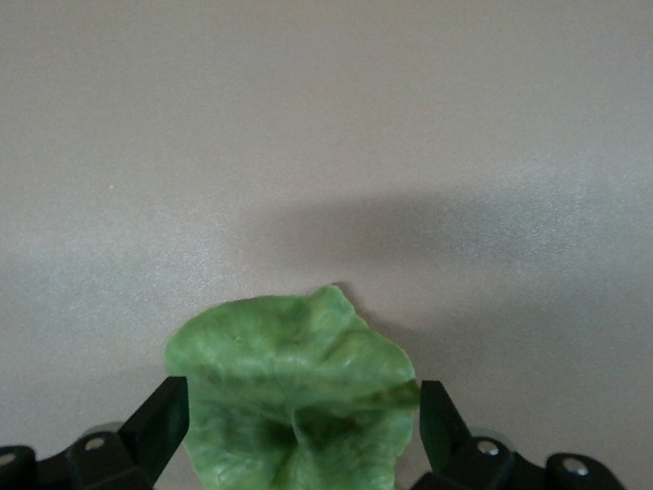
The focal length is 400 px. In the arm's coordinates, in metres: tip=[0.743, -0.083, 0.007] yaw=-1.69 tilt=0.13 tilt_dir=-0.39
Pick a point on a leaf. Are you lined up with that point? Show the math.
Leaf: at (304, 398)
Spot straight below the gripper: (304, 399)
Offset right in the image: about 0.001 m
Offset up in the image: about 0.003 m
Image right, in the arm's axes = (cos(yaw), sin(yaw)) = (cos(-1.69), sin(-1.69)) = (-0.119, -0.993)
Image up, in the arm's axes = (-sin(yaw), cos(yaw)) = (0.993, -0.119)
Move = offset right * image right + offset up * image up = 0.001 * (-0.119, -0.993) + 0.003 * (0.993, -0.119) = (0.003, -0.001) m
Goal = tip + move = (0.743, -0.083) + (0.003, -0.001) = (0.746, -0.084) m
Length of the move = sqrt(0.003^2 + (-0.001)^2) = 0.003 m
Lined up (within 0.02 m)? 0.003 < 0.02, so yes
